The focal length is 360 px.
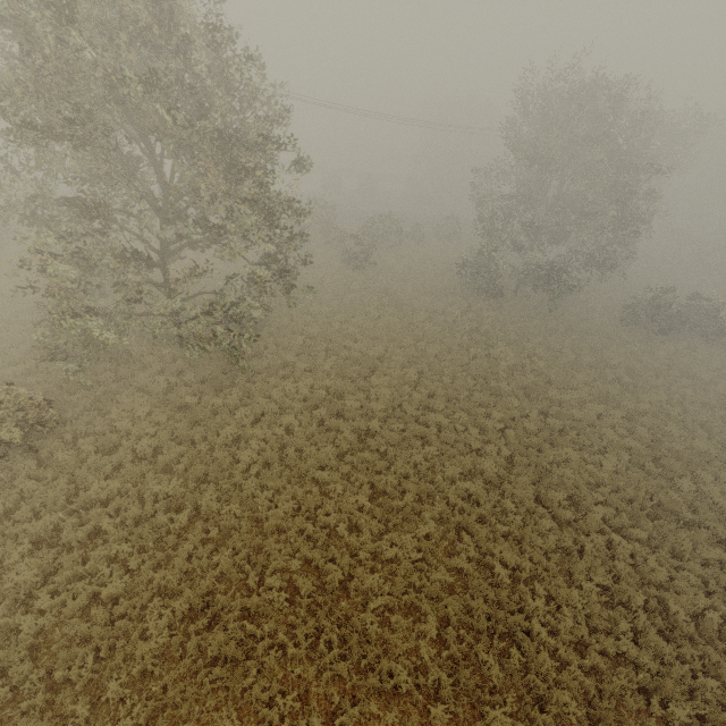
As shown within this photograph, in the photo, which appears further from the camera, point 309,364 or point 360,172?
point 360,172

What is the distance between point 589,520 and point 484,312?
52.8 ft

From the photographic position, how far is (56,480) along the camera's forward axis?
11438 mm

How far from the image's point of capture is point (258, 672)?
8.31m

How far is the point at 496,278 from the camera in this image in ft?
91.6

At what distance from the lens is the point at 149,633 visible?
8273 mm

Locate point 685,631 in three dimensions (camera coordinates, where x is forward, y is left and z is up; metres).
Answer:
(10.05, -8.93, -7.43)

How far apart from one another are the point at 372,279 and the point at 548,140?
13.9 meters

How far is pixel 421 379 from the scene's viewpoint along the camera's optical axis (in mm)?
18422

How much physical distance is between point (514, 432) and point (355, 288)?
15.3 meters

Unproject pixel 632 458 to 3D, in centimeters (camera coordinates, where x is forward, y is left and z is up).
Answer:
(1562, -1160, -413)

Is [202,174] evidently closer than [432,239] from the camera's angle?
Yes

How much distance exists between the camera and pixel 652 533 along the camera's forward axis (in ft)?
41.6

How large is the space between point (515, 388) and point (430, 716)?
14.2 meters

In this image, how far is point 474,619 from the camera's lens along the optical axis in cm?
970

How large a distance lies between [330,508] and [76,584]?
22.1 ft

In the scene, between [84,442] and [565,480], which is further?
[565,480]

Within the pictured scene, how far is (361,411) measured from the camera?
1549cm

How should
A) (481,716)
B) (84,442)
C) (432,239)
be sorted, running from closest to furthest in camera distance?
(481,716) → (84,442) → (432,239)

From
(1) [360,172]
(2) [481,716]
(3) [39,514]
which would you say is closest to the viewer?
(2) [481,716]

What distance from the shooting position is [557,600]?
10102 millimetres
